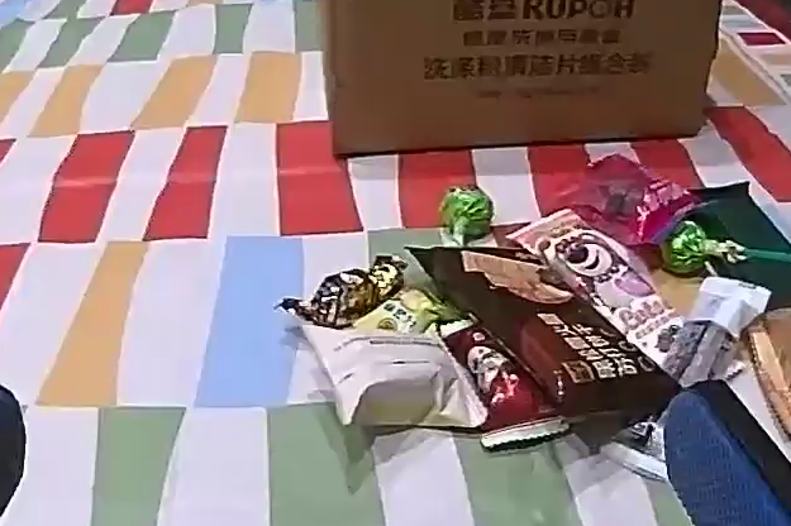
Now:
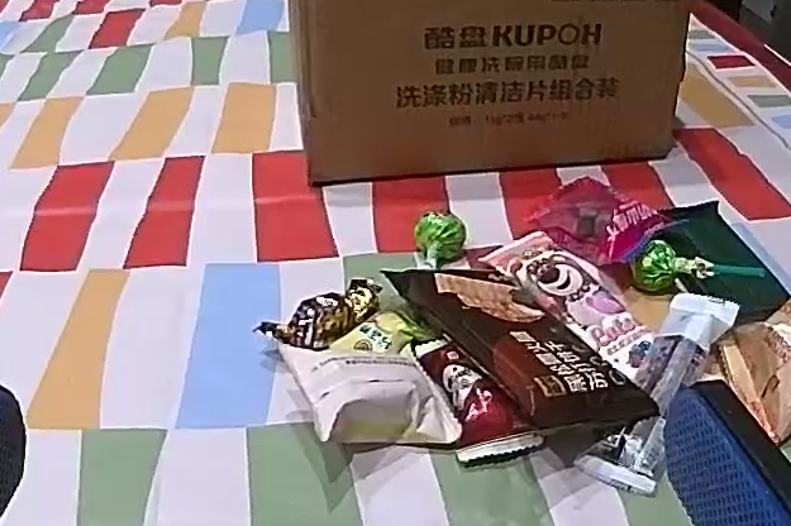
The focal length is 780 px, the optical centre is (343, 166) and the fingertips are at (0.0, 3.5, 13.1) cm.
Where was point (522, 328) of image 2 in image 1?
[549, 310]
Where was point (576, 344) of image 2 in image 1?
[604, 327]
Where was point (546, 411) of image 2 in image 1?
[573, 397]
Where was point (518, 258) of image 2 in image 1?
[546, 236]
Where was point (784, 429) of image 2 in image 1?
out of view
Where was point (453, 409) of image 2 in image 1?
[478, 392]
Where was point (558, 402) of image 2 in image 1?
[586, 388]
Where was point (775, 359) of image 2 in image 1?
out of view
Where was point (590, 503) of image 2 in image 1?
[615, 492]
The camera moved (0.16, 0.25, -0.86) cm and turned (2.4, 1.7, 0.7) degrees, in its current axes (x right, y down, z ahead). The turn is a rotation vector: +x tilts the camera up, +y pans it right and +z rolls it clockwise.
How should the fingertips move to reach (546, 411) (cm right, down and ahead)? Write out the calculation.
Match in image 1: (573, 397)
Lens distortion: large, but it has little effect on this depth
Without the rotation = (573, 397) rotated by (-2.4, -1.7, -0.7) degrees = (554, 428)
Shift in y = 428 - 411 = 17 px
Pixels from centre = 428 - 166 = 262 px
Depth = (focal length * move down - pixels from centre * move ahead) / shift = (780 * 0.25 - 262 * (-0.86)) / 17 = (195 - (-225.32)) / 17 = 420.32 / 17 = 24.7 cm
Right of the camera ≈ 6.8 cm
Down from the camera ≈ 8.2 cm
From the fingertips = (right, down, depth) - fingertips = (6.8, 8.2, 24.7) - (0.0, 3.5, 13.1) = (6.8, 4.7, 11.6) cm
Between the fingers? no
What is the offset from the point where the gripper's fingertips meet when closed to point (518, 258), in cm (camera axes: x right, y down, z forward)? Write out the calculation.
Match in image 1: (546, 236)
Lens distortion: small
Without the rotation = (546, 236) rotated by (-2.4, -1.7, -0.7) degrees = (523, 266)
Shift in y = 266 - 258 = 8 px, too small to triangulate
Depth by eye ≈ 37.4 cm
Right of the camera = (x - centre x) * depth / focal length = (518 - 343) * 37.4 / 780 = 8.4 cm
Down from the camera = (y - centre y) * depth / focal length = (258 - 166) * 37.4 / 780 = 4.4 cm
From the fingertips = (right, down, depth) - fingertips = (8.4, 4.4, 37.4) - (0.0, 3.5, 13.1) = (8.4, 0.9, 24.3) cm
Between the fingers? no
